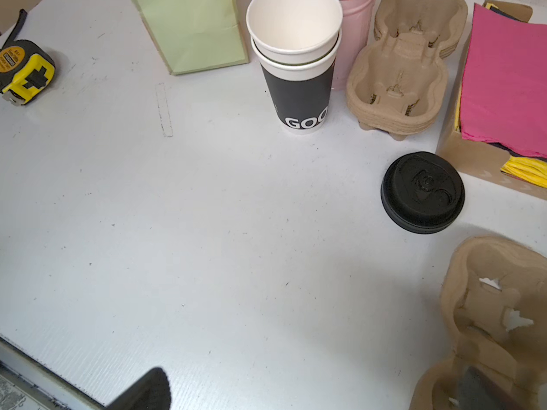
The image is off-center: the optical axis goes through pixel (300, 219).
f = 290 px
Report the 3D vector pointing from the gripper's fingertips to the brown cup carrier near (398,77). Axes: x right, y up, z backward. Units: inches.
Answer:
4.0, 8.3, -10.2
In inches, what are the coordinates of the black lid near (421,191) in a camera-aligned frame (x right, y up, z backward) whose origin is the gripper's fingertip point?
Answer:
4.5, 3.0, -8.4
